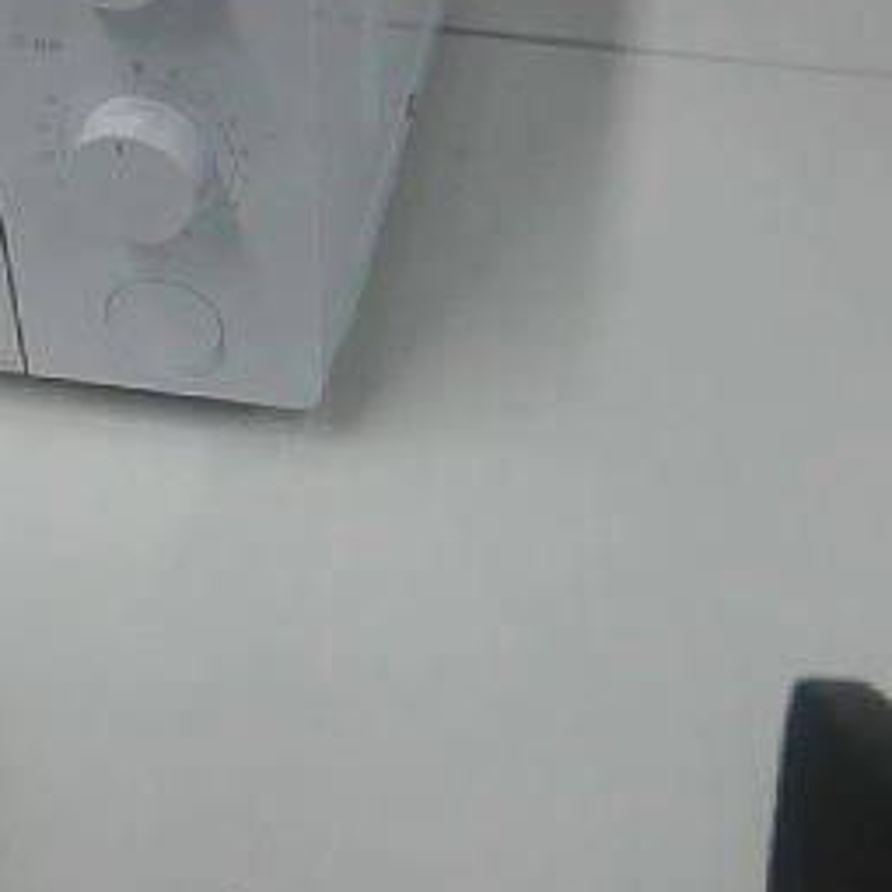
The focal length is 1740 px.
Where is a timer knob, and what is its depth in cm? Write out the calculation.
Position in the image: (145, 166)
Edge pixels: (71, 171), (215, 171)
Apparent size = 215 − 71 = 144 px
True size ≈ 2.5 cm
Distance from the camera = focal length × true size / apparent size = 1740 × 2.5 / 144 = 30.2 cm
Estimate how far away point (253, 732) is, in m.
0.305
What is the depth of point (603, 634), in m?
0.321
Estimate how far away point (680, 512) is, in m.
0.341
